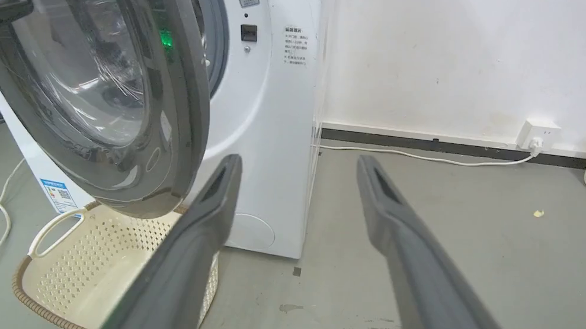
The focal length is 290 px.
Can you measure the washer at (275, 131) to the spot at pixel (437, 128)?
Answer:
approx. 72.0 centimetres
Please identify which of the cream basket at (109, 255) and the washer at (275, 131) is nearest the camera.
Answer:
the washer
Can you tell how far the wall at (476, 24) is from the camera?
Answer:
approx. 76.8 centimetres
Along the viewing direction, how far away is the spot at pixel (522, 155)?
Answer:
approx. 95.5 centimetres
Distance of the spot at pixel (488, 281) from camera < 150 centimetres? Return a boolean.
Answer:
true
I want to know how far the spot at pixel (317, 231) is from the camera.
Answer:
approx. 73.1 centimetres
